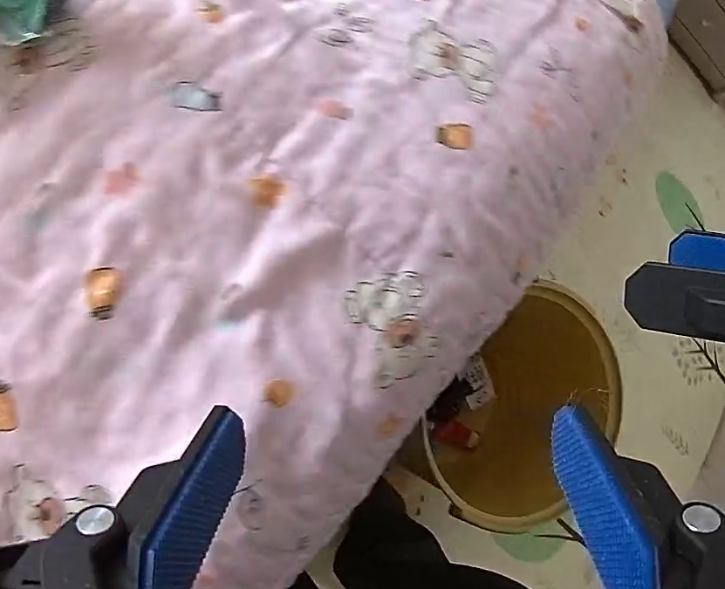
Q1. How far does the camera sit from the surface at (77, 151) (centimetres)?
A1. Roughly 21.9 cm.

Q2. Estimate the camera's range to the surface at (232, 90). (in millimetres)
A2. Its depth is about 246 mm.

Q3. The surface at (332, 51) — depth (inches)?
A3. Estimated at 10.4 in.

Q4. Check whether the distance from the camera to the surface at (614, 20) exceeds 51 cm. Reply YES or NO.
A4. NO

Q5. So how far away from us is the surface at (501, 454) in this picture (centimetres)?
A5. It's roughly 76.5 cm from the lens.

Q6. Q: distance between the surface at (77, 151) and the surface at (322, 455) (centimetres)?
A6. Around 18.3 cm, point to point.

